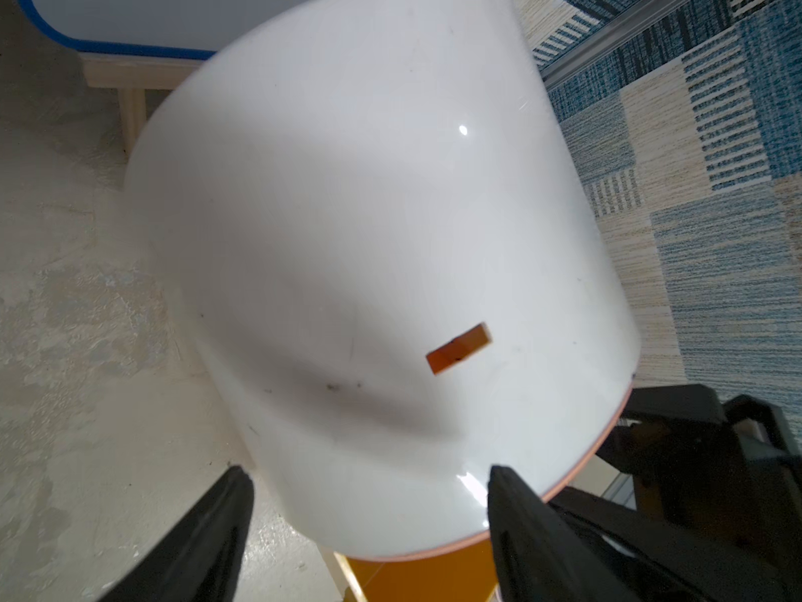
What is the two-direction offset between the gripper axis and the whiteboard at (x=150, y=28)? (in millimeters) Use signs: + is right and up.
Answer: (-134, 130)
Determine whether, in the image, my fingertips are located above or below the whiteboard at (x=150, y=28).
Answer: below
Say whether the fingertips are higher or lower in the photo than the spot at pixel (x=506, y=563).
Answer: higher
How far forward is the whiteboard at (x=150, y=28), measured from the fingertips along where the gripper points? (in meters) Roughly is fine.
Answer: 0.18
